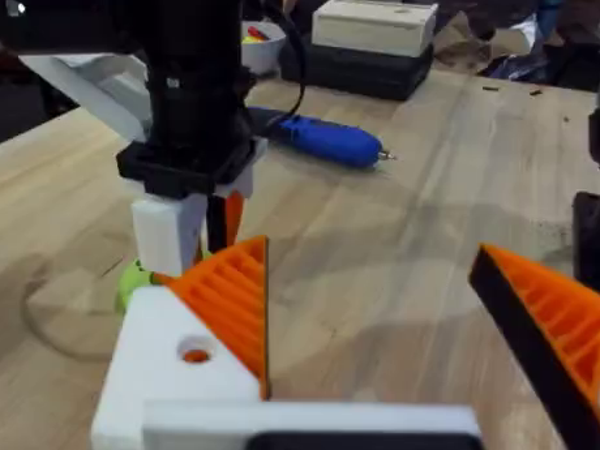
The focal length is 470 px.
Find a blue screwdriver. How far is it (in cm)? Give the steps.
Pixel: (341, 144)
Edges: (316, 156), (324, 122)
Size in the image = sqrt((324 - 316)^2 + (156 - 122)^2) = 35 px
Actual size: about 4.4 cm
Depth = focal length * actual size / size in the image = 470 * 4.4 / 35 = 59.1 cm
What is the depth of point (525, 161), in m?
0.603
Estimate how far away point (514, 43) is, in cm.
142.8
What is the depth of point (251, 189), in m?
0.365
